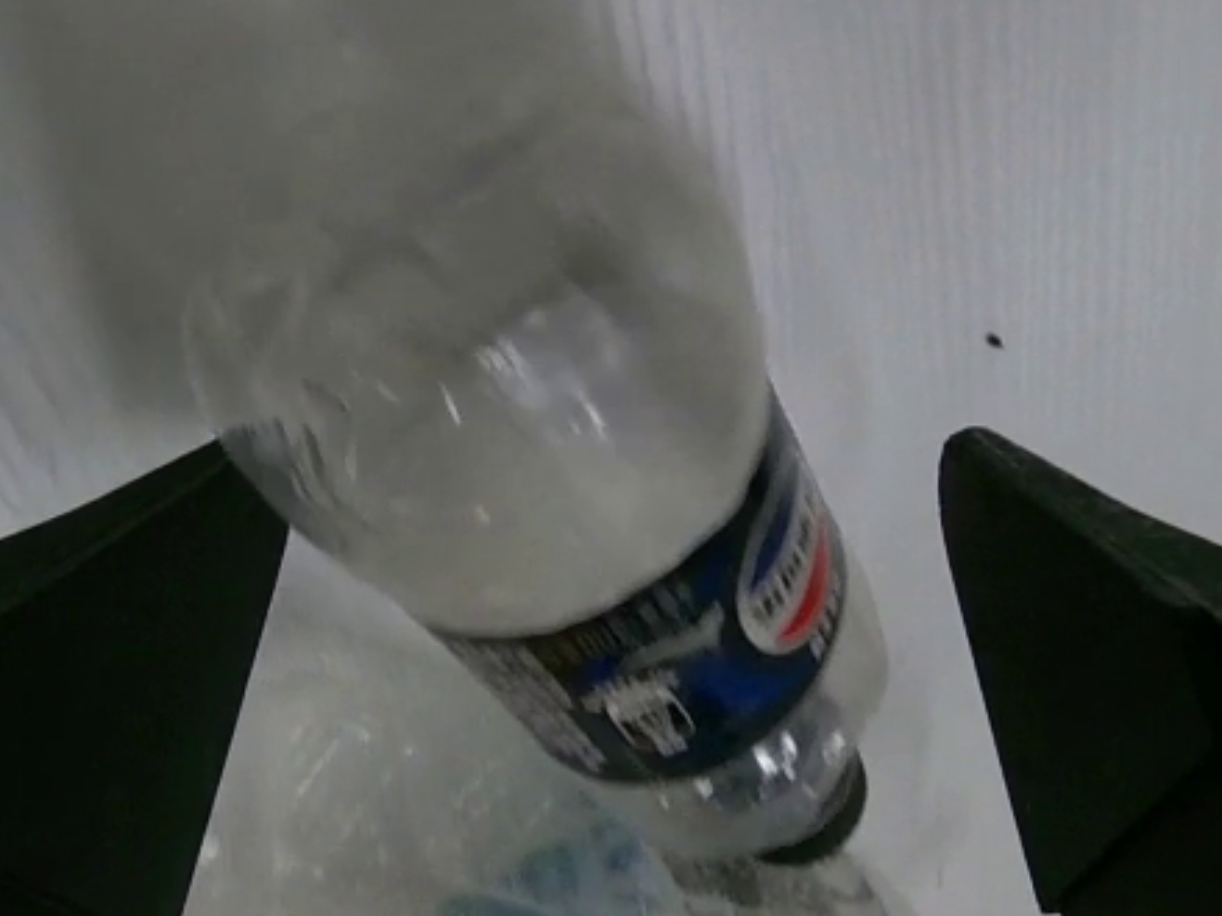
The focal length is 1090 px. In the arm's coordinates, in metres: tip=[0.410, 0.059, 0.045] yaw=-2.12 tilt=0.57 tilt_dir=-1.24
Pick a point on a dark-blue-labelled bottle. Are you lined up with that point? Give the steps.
Dark-blue-labelled bottle: at (591, 480)
Going straight down, the gripper lands at: (611, 446)
Offset right in the image: about -0.010 m
Offset up in the image: about 0.013 m (measured parallel to the ground, though from here the point appears below the landing spot)
Image right, in the arm's axes = (cos(yaw), sin(yaw)) = (cos(-2.12), sin(-2.12)) = (-0.522, -0.853)
Image up, in the arm's axes = (-sin(yaw), cos(yaw)) = (0.853, -0.522)
Move = offset right * image right + offset up * image up = -0.010 * (-0.522, -0.853) + 0.013 * (0.853, -0.522) = (0.016, 0.002) m
New position = tip + move = (0.410, 0.059) + (0.016, 0.002) = (0.426, 0.061) m
Distance to move = sqrt(0.016^2 + 0.002^2) = 0.016 m
Lined up (within 0.02 m)? 0.016 < 0.02, so yes
